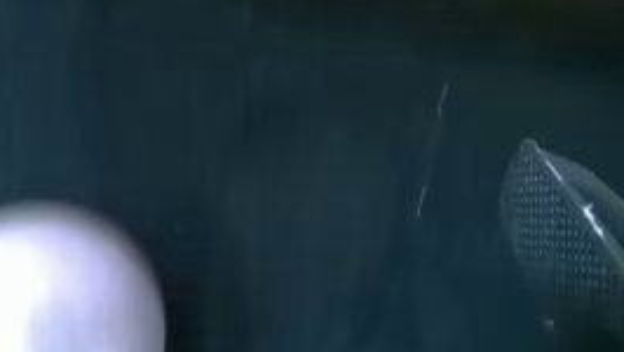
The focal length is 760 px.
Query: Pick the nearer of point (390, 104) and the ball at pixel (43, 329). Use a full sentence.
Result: Between point (390, 104) and the ball at pixel (43, 329), the one closer to the camera is the ball at pixel (43, 329).
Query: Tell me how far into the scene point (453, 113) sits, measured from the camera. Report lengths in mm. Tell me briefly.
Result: Along the camera's viewing axis, point (453, 113) is 242 mm out.
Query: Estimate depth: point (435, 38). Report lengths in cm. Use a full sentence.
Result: Seen from the camera, point (435, 38) lies at a depth of 23.9 cm.
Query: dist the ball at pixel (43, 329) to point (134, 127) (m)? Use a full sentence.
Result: A string stretched from the ball at pixel (43, 329) to point (134, 127) would measure 0.069 m.
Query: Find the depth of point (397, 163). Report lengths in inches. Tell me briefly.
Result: In camera coordinates, point (397, 163) has a depth of 9.5 in.
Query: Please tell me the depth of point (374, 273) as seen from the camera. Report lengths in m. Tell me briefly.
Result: The range from the camera to point (374, 273) is 0.242 m.
